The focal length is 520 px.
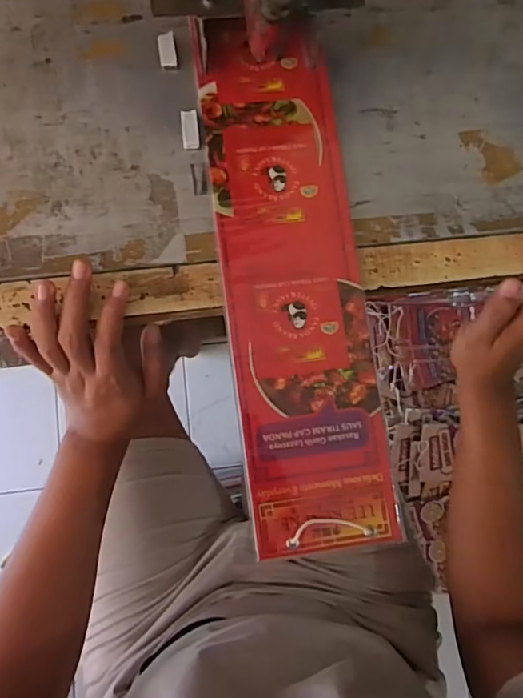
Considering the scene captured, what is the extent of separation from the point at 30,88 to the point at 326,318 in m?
0.28

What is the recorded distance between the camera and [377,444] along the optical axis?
1.259 ft

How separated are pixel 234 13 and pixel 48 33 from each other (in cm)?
14.9

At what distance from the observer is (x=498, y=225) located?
0.42m

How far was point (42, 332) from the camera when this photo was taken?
372mm

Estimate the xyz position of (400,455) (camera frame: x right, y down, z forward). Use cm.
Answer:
(30.1, 23.0, 113.5)

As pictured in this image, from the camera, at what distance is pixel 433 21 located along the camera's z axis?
0.44 m

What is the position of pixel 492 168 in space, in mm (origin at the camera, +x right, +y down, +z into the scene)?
(186, -146, 423)

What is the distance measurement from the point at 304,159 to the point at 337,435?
0.21 meters

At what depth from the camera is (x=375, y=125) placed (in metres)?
0.42

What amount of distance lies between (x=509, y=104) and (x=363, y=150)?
0.14 meters

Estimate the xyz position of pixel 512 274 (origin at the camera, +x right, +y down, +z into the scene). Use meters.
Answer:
(0.201, -0.060, 0.420)

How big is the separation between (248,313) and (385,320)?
0.92m

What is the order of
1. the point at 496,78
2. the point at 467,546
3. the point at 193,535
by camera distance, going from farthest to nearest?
the point at 193,535
the point at 467,546
the point at 496,78

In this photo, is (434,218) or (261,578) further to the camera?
(261,578)

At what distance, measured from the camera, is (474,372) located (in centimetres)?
48.2

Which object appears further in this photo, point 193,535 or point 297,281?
point 193,535

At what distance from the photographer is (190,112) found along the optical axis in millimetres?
398

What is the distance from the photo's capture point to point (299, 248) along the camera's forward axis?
0.40 meters

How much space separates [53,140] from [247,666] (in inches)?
16.38

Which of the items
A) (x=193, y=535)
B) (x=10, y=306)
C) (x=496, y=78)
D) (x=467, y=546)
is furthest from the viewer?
(x=193, y=535)

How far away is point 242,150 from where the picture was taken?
402mm

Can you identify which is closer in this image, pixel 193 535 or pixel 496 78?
pixel 496 78
